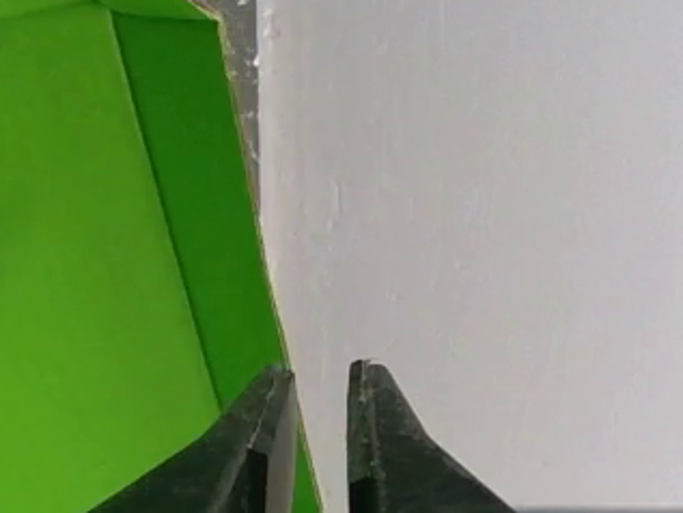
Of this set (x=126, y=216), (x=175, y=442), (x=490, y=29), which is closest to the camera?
(x=126, y=216)

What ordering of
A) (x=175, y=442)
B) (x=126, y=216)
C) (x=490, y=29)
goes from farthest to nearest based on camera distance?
(x=490, y=29) > (x=175, y=442) > (x=126, y=216)

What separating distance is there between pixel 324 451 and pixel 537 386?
0.505 feet

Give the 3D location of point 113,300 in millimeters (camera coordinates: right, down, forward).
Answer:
(-48, 9, 197)

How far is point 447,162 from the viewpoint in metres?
0.614

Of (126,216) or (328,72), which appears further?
(328,72)

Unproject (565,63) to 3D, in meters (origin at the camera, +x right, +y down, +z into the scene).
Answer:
(0.144, -0.123, 0.596)

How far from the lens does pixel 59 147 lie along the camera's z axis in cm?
17.2

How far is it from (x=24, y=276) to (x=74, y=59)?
0.050 m

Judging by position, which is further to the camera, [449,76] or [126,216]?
[449,76]

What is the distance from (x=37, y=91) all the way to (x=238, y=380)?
80 millimetres

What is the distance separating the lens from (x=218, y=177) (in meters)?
0.179

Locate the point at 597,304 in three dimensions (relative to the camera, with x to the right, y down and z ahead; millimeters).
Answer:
(170, 32, 614)

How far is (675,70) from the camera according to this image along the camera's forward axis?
588 millimetres

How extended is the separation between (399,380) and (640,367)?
0.530 ft

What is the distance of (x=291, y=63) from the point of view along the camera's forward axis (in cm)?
61.4

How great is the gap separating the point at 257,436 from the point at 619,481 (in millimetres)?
575

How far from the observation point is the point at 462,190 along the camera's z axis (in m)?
0.615

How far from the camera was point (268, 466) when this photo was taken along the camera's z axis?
0.347ft

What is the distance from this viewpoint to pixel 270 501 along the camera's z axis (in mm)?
110

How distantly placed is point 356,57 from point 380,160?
6.9 cm

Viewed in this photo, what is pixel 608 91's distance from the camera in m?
0.595
